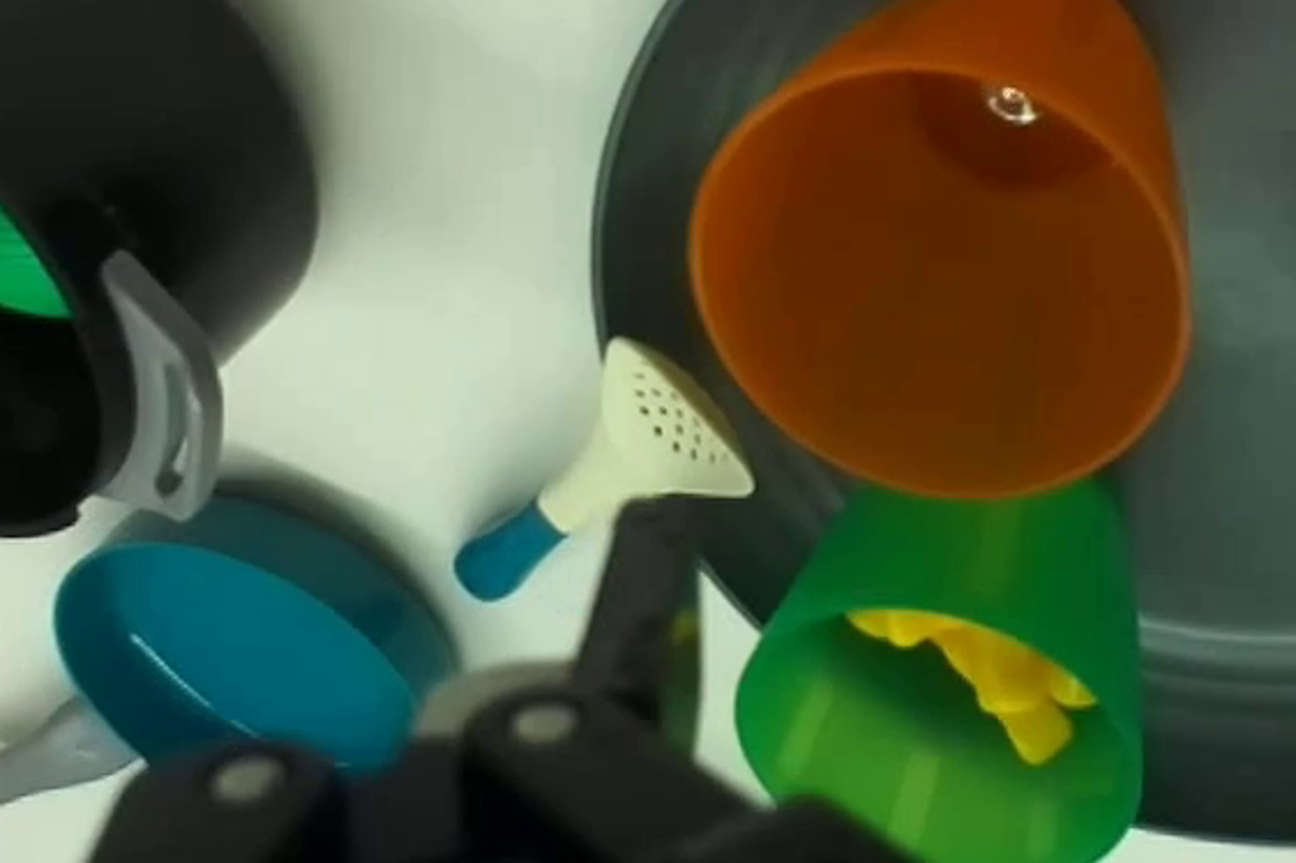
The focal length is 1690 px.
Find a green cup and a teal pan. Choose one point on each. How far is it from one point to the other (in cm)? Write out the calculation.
Green cup: at (930, 704), depth: about 36.1 cm
Teal pan: at (250, 633), depth: about 49.1 cm
Gap across the image: about 18.9 cm
Depth gap = 49.1 - 36.1 = 13.0 cm
Straight-line distance = sqrt(gap across the image^2 + depth gap^2) = sqrt(18.9^2 + 13.0^2) = 22.9 cm
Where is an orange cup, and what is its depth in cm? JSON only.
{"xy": [942, 264], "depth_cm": 31.6}
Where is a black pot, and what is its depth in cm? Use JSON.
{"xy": [10, 174], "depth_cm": 29.9}
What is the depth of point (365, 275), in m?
0.404
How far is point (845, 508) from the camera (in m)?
0.375
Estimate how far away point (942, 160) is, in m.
0.329
